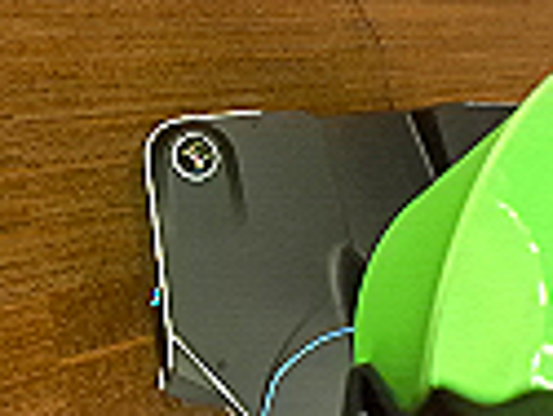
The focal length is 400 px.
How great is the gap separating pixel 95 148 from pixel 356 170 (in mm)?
389

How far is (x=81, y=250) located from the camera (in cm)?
55.2

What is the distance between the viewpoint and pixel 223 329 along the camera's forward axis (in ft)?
1.404

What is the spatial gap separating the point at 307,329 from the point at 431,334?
1.146 feet

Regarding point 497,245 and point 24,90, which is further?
point 24,90

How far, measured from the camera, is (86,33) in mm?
765

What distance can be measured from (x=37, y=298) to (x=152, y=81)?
382 millimetres

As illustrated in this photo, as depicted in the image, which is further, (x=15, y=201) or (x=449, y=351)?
(x=15, y=201)

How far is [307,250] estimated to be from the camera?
475mm

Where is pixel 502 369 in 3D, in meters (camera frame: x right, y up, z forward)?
(0.098, -0.070, 0.166)

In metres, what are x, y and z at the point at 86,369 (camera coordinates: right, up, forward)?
(-0.243, -0.208, 0.538)

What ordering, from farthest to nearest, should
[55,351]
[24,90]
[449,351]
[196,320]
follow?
[24,90], [55,351], [196,320], [449,351]

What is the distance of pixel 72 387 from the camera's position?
0.597m

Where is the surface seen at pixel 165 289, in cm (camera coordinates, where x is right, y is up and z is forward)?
(-11.6, -8.7, 43.5)

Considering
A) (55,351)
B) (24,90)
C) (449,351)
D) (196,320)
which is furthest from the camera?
(24,90)

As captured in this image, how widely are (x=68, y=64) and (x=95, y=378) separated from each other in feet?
1.709

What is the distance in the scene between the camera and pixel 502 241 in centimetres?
16.9

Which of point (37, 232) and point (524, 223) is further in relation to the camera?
point (37, 232)

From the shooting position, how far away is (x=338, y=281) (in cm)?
46.8

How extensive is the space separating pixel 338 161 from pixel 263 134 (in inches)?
4.89

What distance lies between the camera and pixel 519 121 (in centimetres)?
12.3

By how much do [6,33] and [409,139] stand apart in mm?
726

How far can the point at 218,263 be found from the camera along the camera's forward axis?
0.451 metres
